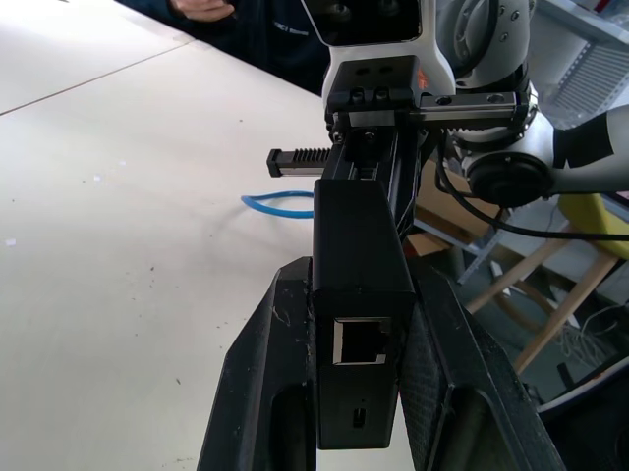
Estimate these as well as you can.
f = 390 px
<question>Tell me the distance between the box at x=360, y=285 and the spot at pixel x=170, y=308. No need to be exact.</question>
<answer>201mm</answer>
<question>How far off is the spot at pixel x=170, y=308 from whoever took this picture? No need to be exact.</question>
<answer>241mm</answer>
<question>If I'm looking through this camera, how far away is the box at x=360, y=285? No need to be exact.</question>
<answer>70mm</answer>
